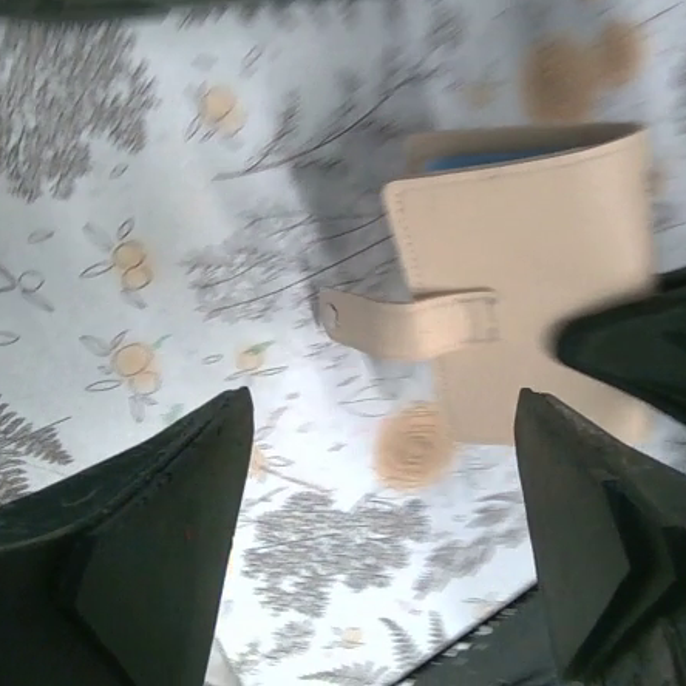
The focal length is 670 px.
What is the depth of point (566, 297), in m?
0.204
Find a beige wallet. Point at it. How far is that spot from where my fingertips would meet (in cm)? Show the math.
Where the fingertips would meet: pixel (387, 407), depth ≈ 14.9 cm
Beige wallet: pixel (522, 235), depth ≈ 19.5 cm
Ahead = object depth − fingertip depth = 19.5 − 14.9 = 4.6 cm
Right of the fingertips ≈ 3.9 cm
Down from the fingertips ≈ -4.5 cm
Straight-line distance = √(ahead² + right² + down²) = √(4.6² + 3.9² + (-4.5)²) = 7.5 cm
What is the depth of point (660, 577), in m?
0.072
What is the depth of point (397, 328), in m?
0.218
